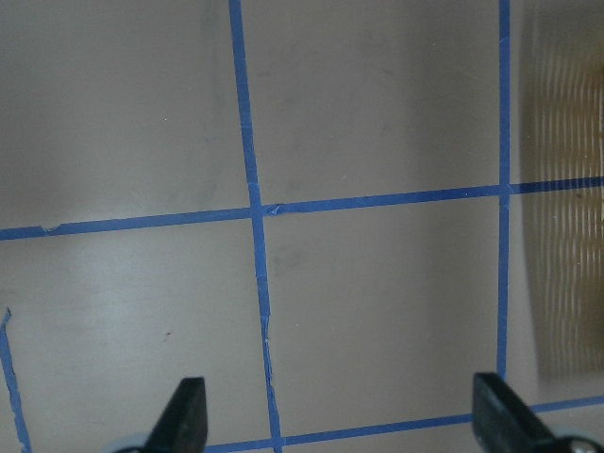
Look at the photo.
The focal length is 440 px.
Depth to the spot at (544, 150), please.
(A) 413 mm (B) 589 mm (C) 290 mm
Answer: A
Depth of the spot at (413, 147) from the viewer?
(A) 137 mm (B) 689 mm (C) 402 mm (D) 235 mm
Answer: C
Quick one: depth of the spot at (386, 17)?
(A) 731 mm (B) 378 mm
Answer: B
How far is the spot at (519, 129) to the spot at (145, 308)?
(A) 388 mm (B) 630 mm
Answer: A
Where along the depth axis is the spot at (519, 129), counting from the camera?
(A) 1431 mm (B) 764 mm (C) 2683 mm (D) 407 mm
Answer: D
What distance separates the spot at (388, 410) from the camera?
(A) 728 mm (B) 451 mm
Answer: B
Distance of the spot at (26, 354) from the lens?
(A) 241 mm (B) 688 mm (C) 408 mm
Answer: C
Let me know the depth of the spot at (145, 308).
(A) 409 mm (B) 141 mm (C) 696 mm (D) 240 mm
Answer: A
